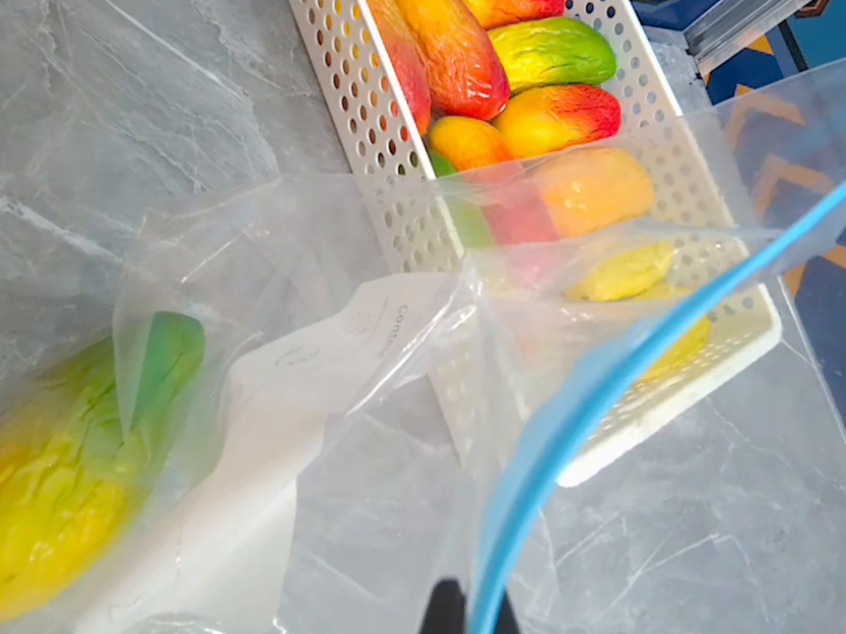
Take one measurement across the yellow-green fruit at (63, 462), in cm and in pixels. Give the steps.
Physical span ≈ 6.4 cm
Endpoints: (3, 414), (132, 518)
Span in pixels = √((132 − 3)² + (518 − 414)²) = 166 px
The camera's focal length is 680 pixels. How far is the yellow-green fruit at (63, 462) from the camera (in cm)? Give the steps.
Distance from the camera = focal length × physical span / span in pixels = 680 × 6.4 / 166 = 26.2 cm
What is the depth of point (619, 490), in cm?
45.7
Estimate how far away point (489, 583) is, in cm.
9.0
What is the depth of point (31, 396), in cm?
28.7
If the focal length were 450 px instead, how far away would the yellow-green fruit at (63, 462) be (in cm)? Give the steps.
Distance from the camera = focal length × physical span / span in pixels = 450 × 6.4 / 166 = 17.3 cm
